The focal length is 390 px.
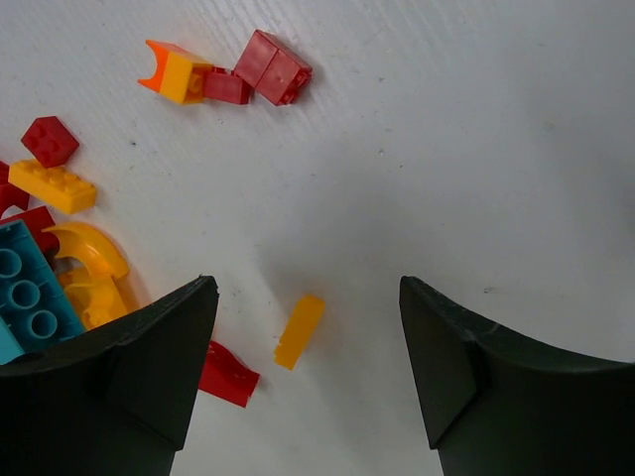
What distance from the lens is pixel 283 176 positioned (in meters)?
0.16

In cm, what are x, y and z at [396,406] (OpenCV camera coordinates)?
(3.8, 8.1, 19.1)

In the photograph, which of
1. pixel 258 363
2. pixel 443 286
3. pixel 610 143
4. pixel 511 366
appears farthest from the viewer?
pixel 258 363

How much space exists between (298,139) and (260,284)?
0.07 metres

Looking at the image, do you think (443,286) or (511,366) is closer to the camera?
(511,366)

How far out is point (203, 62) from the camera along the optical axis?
5.54 inches

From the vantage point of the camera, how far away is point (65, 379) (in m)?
0.07

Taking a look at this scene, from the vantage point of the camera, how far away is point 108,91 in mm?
162

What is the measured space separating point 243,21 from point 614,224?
0.505ft

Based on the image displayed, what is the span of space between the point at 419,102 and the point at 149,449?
13.5cm

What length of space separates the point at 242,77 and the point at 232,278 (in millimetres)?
90

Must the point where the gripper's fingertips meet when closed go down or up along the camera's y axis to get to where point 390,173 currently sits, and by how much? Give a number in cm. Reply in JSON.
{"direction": "up", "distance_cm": 4.3}

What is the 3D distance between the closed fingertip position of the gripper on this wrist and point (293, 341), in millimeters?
36

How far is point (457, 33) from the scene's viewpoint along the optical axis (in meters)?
0.13

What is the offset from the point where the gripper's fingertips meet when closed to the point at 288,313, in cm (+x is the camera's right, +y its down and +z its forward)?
(-0.9, 1.7, 3.5)

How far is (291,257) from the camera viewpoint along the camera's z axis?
173mm

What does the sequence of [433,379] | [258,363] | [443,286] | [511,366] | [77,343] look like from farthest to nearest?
[258,363] > [443,286] > [433,379] > [77,343] > [511,366]

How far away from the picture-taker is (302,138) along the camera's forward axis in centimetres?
15.2

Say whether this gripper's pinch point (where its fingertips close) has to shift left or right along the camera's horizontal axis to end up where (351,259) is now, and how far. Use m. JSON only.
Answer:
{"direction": "right", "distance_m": 0.019}

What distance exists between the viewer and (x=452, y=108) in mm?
137

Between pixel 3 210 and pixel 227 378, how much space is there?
134mm

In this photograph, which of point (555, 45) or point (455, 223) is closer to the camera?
point (555, 45)

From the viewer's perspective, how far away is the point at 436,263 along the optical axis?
160mm

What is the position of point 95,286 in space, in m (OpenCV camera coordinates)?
(-0.105, 0.020, 0.180)

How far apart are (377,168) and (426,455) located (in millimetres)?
151

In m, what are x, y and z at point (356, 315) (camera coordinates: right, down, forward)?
(0.017, 0.033, 0.177)

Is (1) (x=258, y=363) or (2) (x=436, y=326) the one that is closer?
(2) (x=436, y=326)
